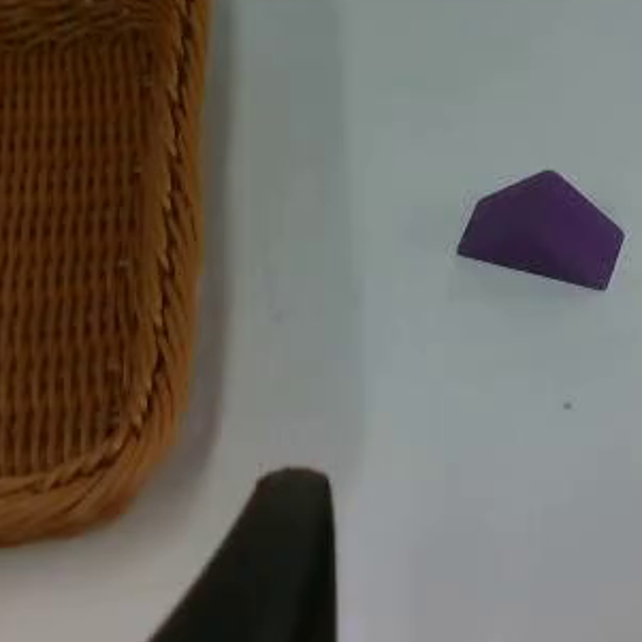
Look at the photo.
Actual length of the block at (540, 229), please. Answer in mm.
56 mm
To pick up the block at (540, 229), how wide is it across? Answer in mm.
39 mm
How much distance separates the camera from the basket at (169, 195)? Answer in mm.
448 mm
